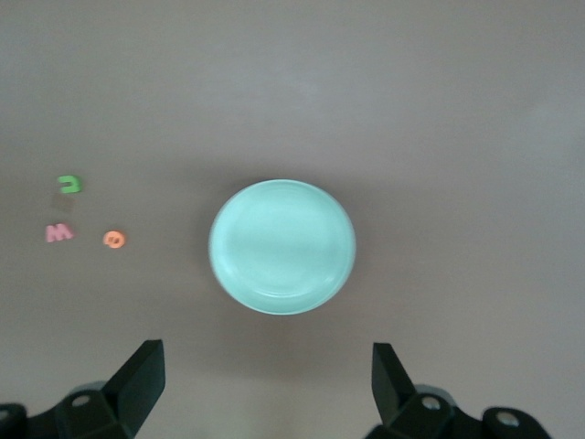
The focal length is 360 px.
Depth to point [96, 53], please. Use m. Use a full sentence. Point [96, 53] appears at a camera distance of 0.446 metres.
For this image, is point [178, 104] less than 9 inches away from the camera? no
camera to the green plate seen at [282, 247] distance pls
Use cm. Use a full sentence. Along the camera's viewing axis, the green plate seen at [282, 247] is 51.1 centimetres out.
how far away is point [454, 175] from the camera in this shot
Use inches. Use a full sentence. The camera sees point [454, 175] at a depth of 19.4 inches.
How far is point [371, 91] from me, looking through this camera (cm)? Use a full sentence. In this image, the depth of point [371, 91] is roughly 46.4 centimetres.
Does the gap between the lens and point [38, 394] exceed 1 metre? no
